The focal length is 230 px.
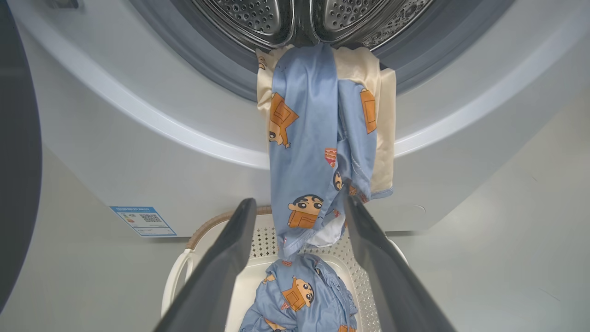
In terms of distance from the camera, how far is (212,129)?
10.00 inches

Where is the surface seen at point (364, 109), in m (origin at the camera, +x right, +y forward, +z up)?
(0.063, 0.205, 0.060)

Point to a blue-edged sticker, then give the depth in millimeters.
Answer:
[143, 220], 352 millimeters

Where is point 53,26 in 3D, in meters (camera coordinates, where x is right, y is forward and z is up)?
(-0.192, 0.163, 0.119)

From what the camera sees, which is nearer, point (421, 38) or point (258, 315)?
point (421, 38)

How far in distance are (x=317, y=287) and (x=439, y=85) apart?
316 mm

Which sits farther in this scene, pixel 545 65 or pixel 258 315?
pixel 258 315

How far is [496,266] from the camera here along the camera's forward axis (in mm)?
513

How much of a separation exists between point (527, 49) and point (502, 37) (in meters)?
0.034

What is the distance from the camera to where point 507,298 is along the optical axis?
1.554 ft

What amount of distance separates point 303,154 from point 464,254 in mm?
530

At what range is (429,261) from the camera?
1.595 feet

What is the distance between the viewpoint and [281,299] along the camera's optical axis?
338 millimetres

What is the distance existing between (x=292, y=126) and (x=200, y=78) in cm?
10.1

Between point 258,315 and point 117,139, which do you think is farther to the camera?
point 258,315

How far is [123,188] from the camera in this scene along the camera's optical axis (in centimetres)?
29.3

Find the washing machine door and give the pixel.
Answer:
(18, 161)

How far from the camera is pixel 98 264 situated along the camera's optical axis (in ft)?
1.208

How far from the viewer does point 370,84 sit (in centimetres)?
20.1
